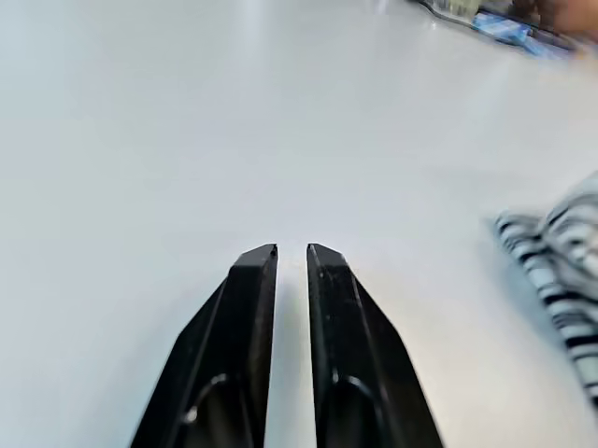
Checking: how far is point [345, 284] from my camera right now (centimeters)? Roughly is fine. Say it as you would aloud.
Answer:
seven centimetres
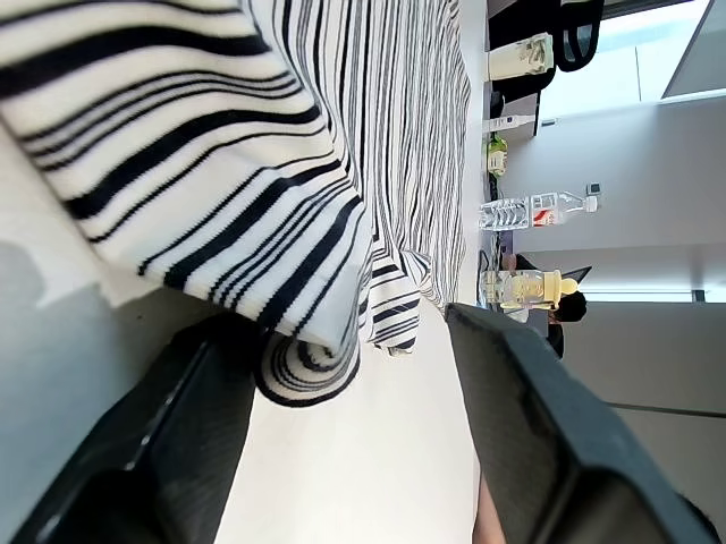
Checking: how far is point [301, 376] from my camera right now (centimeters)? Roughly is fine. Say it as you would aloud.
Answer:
eight centimetres
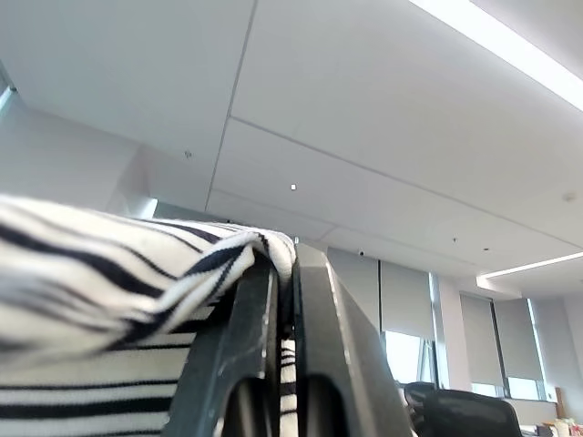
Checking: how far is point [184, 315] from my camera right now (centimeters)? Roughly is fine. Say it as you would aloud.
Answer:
seven centimetres
